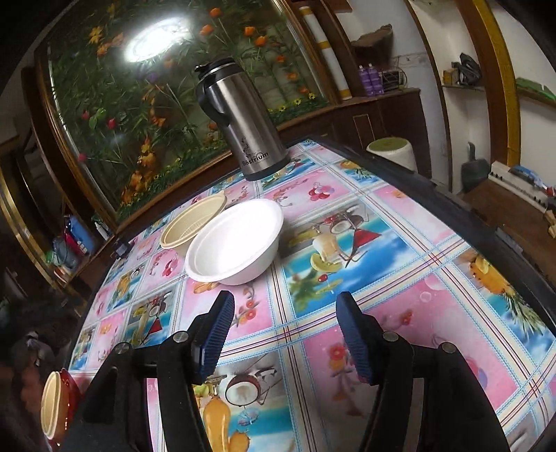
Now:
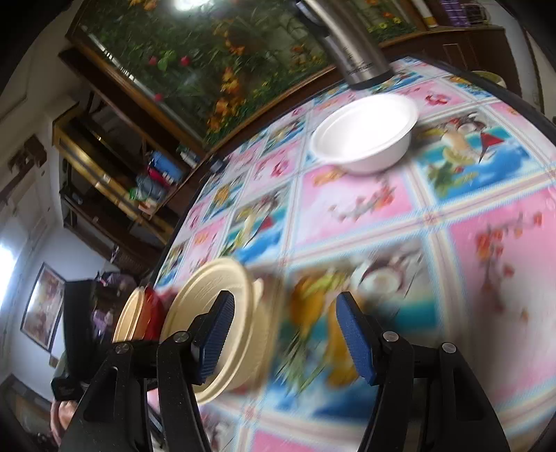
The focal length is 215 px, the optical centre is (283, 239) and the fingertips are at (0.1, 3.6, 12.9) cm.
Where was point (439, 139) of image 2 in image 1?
[309, 244]
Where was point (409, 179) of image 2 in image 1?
[273, 291]
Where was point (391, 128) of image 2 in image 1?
[257, 241]
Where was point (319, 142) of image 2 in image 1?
[194, 256]
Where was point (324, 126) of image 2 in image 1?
[200, 237]
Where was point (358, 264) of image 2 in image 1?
[223, 375]
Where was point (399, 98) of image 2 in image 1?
[271, 204]
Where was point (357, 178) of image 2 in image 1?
[228, 289]
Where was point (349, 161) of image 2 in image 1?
[216, 279]
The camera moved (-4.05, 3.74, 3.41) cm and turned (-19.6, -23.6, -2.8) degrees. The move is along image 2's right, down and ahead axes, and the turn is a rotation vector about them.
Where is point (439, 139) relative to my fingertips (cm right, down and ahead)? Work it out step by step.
In image 1: (309, 244)
Lens distortion: too large to triangulate
Depth: about 16.4 cm
Right of the camera: about 16.4 cm
Down from the camera: about -10.6 cm
From the fingertips = (right, down, depth) - fingertips = (16.4, -10.6, 16.4) - (0.1, 3.6, 12.9) = (16.3, -14.2, 3.5) cm
Between the fingers? no
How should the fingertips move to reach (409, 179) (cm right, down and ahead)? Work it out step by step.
In image 1: (273, 291)
Lens distortion: too large to triangulate
Depth: about 16.7 cm
Right of the camera: about 11.6 cm
Down from the camera: about -5.5 cm
From the fingertips = (right, down, depth) - fingertips = (11.6, -5.5, 16.7) - (0.1, 3.6, 12.9) = (11.5, -9.1, 3.8) cm
Between the fingers? no
